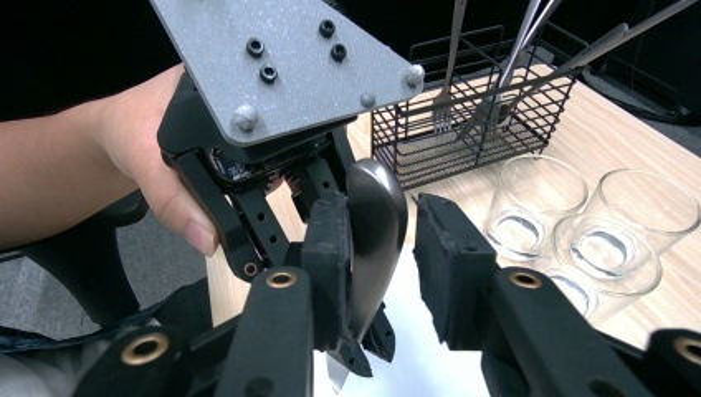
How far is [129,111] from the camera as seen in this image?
17.4 cm

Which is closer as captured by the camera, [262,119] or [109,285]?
[262,119]

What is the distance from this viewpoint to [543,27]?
39.8 centimetres

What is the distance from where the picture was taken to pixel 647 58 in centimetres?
146.7

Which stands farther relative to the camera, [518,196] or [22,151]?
[518,196]

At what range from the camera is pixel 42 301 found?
3.516 feet

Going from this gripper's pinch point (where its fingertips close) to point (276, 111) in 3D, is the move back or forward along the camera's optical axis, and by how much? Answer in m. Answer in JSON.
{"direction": "back", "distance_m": 0.024}

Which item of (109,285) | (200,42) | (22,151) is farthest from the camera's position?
(109,285)

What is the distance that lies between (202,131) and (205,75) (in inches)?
2.08

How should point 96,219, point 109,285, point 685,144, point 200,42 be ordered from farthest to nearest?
point 685,144 → point 109,285 → point 96,219 → point 200,42

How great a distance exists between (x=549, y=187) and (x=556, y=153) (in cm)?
13.8

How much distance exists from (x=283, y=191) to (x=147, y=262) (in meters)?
0.912

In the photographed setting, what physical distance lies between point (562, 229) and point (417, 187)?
0.174 meters

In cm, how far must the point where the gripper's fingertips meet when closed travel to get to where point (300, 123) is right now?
4.0

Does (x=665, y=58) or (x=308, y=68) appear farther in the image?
(x=665, y=58)

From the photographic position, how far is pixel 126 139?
0.551 ft

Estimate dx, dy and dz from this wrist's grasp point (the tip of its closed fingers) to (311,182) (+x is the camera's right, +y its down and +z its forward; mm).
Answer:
(-26, -13, 46)

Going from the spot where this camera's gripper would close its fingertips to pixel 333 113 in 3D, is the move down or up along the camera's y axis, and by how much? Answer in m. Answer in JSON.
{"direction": "up", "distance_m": 0.029}

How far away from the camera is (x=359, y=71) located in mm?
99

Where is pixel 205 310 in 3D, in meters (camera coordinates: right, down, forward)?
(-0.164, 0.128, 0.408)

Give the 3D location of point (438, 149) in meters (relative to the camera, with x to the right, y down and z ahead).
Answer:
(0.117, -0.063, 0.471)

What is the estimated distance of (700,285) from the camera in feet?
1.104

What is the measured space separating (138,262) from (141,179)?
1.153 m

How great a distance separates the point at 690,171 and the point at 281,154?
1.736 feet

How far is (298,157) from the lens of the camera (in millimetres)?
150

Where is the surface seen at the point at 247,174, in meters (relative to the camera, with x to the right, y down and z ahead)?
(-0.039, -0.009, 0.136)

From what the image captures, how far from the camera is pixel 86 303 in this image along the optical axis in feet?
1.419
